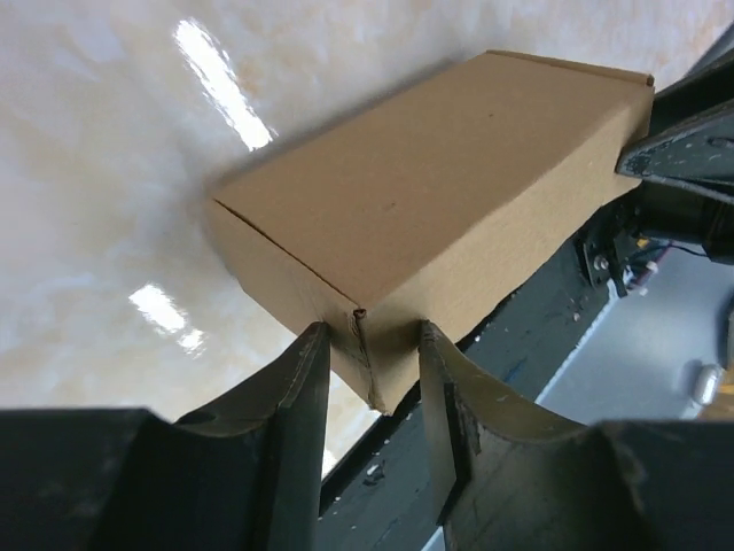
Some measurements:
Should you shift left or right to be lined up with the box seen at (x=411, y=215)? Relative to my fingers, the box is on my right.
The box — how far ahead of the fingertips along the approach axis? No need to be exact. Along the gripper's pointing direction, the box lies ahead of the fingertips by 3 cm.
